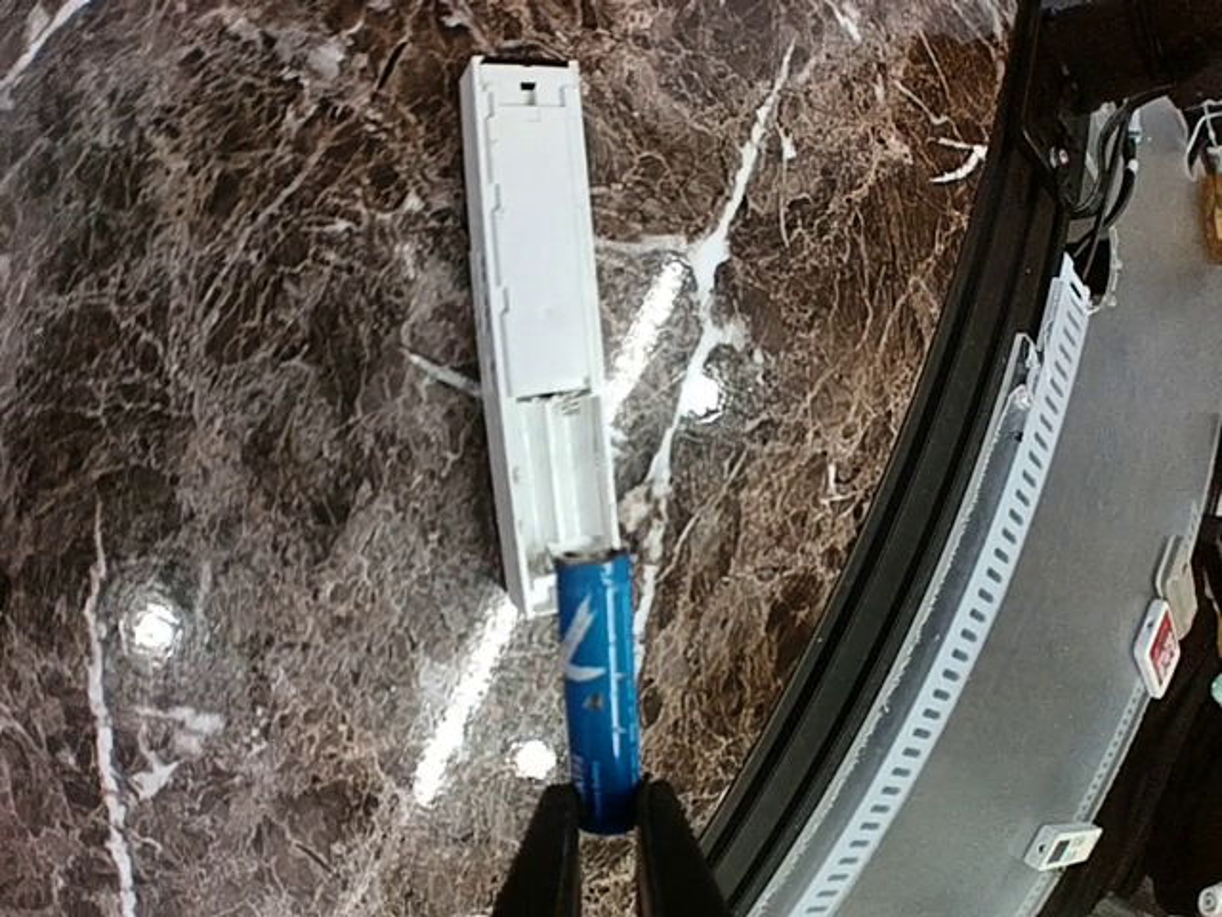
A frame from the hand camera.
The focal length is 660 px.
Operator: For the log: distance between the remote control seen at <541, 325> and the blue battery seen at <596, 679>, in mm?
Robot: Straight-line distance, the remote control seen at <541, 325> to the blue battery seen at <596, 679>: 101 millimetres.
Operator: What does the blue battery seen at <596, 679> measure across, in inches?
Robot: The real width of the blue battery seen at <596, 679> is roughly 0.4 inches.
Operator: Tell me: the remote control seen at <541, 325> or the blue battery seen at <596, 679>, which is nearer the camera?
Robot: Between the remote control seen at <541, 325> and the blue battery seen at <596, 679>, the one that comes first in depth is the blue battery.
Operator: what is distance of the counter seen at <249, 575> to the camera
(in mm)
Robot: From the viewpoint of this photo, the counter seen at <249, 575> is 161 millimetres away.
